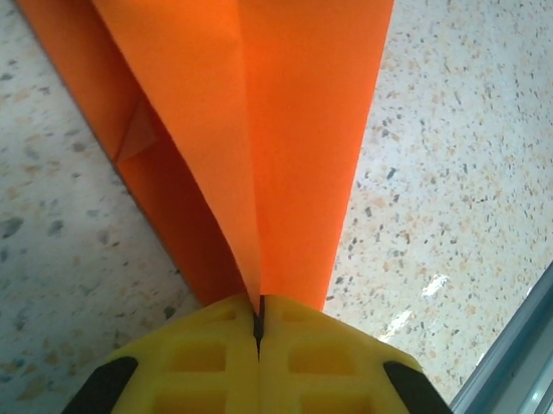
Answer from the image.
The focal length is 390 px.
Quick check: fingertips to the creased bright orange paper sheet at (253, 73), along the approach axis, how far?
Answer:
The creased bright orange paper sheet at (253, 73): 37 mm.
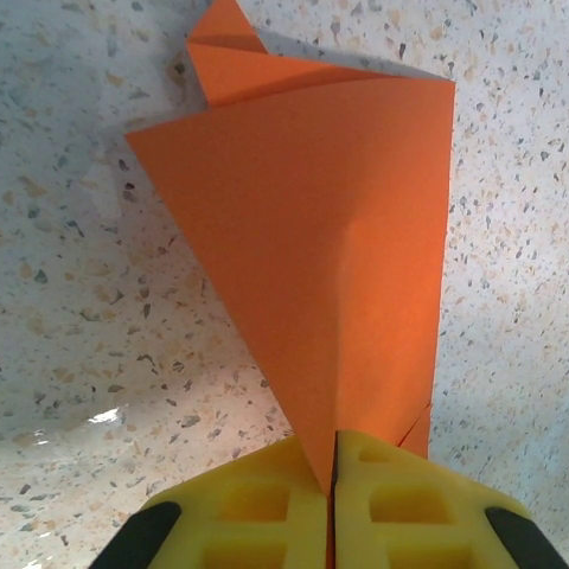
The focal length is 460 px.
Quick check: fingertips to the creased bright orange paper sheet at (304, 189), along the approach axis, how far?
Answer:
The creased bright orange paper sheet at (304, 189): 31 mm.
